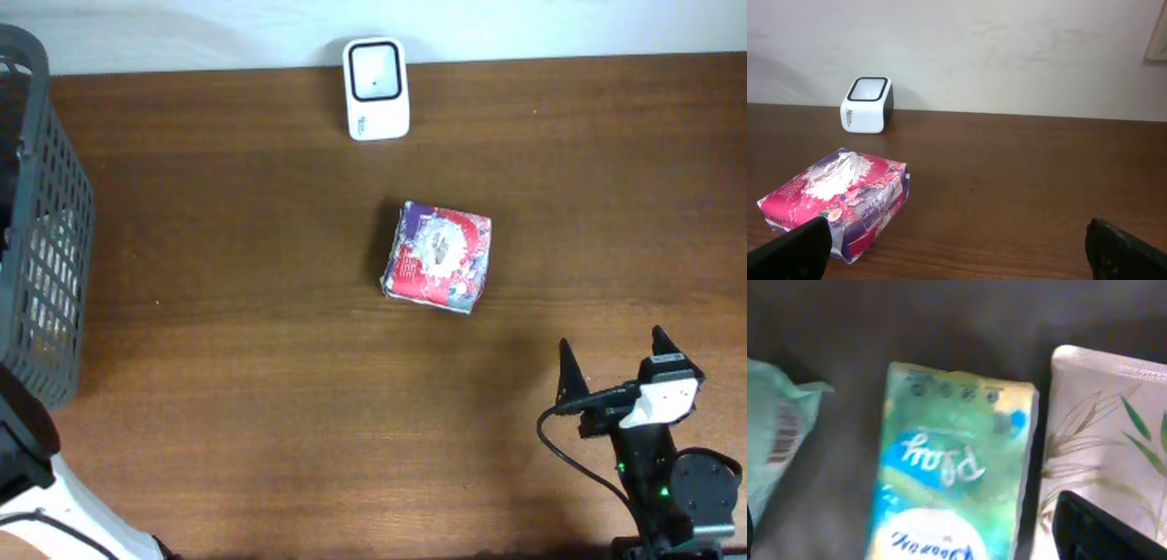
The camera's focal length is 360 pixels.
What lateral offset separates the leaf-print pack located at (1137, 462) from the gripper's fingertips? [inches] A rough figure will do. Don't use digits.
Right by three inches.
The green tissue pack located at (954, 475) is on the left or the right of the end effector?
Right.
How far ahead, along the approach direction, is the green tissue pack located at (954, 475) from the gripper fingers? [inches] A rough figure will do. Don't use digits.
One inch.
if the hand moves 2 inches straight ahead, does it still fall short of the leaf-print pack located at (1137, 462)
No.
